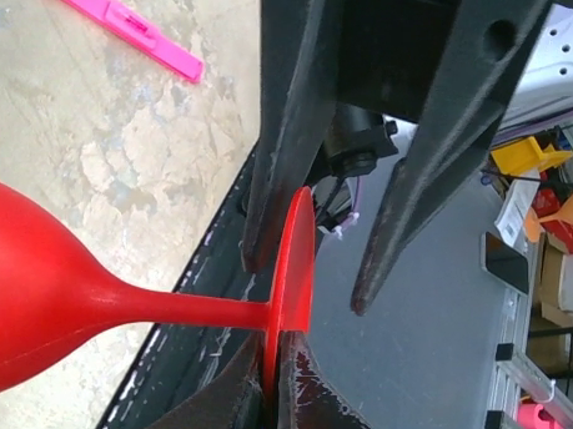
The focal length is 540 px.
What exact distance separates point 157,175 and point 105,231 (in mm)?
77

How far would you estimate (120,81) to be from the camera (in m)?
0.51

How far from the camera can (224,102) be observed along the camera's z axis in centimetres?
58.3

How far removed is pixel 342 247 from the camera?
63.7cm

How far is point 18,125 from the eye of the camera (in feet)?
1.42

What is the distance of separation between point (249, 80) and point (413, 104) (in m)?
0.46

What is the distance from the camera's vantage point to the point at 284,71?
146 mm

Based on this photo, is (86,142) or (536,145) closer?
(86,142)

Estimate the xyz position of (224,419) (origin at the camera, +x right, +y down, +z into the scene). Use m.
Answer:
(-0.010, 0.033, 0.085)

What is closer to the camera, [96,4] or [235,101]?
[96,4]

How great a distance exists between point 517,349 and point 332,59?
2.508 feet

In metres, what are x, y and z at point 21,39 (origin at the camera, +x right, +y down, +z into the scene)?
(-0.215, -0.142, 0.454)

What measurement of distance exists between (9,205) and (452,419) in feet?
2.22

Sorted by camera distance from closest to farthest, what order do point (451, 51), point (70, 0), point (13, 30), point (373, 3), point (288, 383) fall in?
1. point (288, 383)
2. point (451, 51)
3. point (373, 3)
4. point (13, 30)
5. point (70, 0)

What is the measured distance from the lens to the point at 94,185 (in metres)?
0.46

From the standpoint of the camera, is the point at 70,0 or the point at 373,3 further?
the point at 70,0

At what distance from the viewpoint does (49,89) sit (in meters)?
0.46

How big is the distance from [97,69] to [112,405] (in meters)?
0.29

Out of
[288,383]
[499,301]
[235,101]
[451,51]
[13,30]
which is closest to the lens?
[288,383]

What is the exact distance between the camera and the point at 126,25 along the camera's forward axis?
1.679 feet

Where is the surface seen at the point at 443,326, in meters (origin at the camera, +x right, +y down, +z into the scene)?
(0.220, 0.156, 0.730)

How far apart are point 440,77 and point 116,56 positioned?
17.15 inches

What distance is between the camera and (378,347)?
0.63 m
